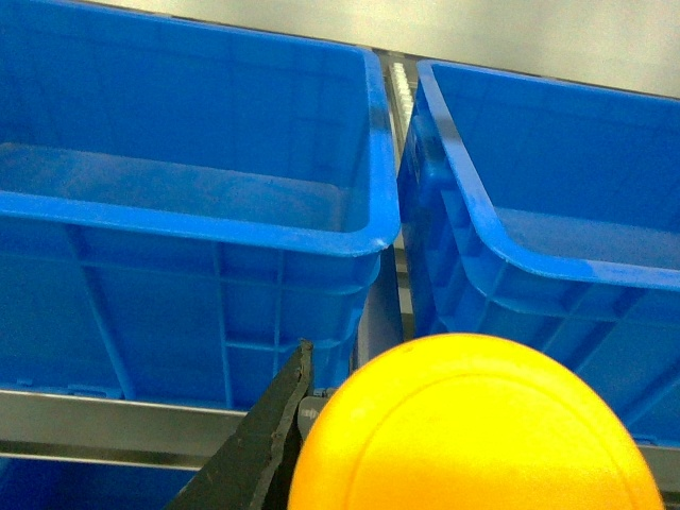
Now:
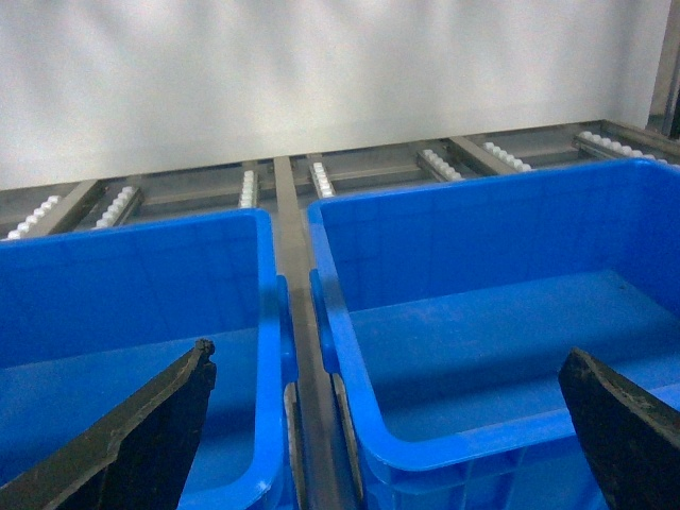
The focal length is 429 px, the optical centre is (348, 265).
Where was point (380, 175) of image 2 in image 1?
hidden
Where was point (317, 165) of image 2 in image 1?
[397, 65]
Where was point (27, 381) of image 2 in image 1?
[88, 167]
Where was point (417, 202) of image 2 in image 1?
[528, 94]
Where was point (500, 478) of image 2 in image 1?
[595, 328]
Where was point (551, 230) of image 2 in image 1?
[649, 171]
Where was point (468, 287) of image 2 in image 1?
[539, 207]
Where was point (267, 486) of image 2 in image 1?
[384, 244]
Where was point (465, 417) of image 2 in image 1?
hidden
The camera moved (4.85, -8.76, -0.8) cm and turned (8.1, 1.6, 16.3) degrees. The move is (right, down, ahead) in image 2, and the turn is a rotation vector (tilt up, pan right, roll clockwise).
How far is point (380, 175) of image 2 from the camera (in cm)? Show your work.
Same point in image 1: hidden, so can't triangulate
Depth ≈ 109.0 cm
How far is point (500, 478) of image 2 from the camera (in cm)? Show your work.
Same point in image 1: (595, 328)
Lens distortion: small
With the camera's turn undone = (595, 328) rotated by (-8.1, -1.6, -16.3) degrees = (600, 318)
Parallax in y = 318 − 478 = -160 px
Pixels from centre = 318 − 265 = 53 px
Depth = (focal length × move down − pixels from centre × move ahead) / parallax = (429 × (-8.76) − 53 × (-0.8)) / (-160) = (-3758.04 − (-42.4)) / (-160) = -3715.64 / (-160) = 23.2 cm
